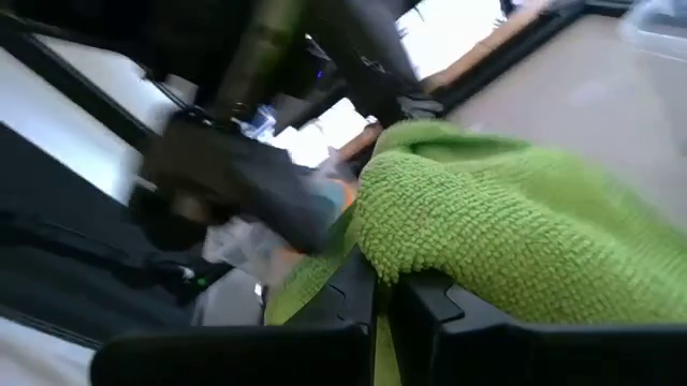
Distance of the lime towel seen at (429, 257) relative to the spot at pixel (574, 279)? Tell me briefly. Close to 0.036 m.
the lime towel seen at (429, 257) further than 0.2 m from cam no
How far away does the spot at pixel (574, 279) sit from the point where this was shot? Tell me briefly. 0.084 m or so.
How much further from the lens than the spot at pixel (601, 161) is the spot at pixel (13, 118)? Tell me briefly. By about 1.921 m.
farther from camera: the spot at pixel (43, 128) than the spot at pixel (52, 261)? yes
If I'm looking through this camera, how far away is the spot at pixel (667, 16)? Tell me briefly. 0.288 m.
Tell me the distance from the viewpoint to the spot at pixel (112, 313). Answer in a sentence. The depth is 2.042 m.
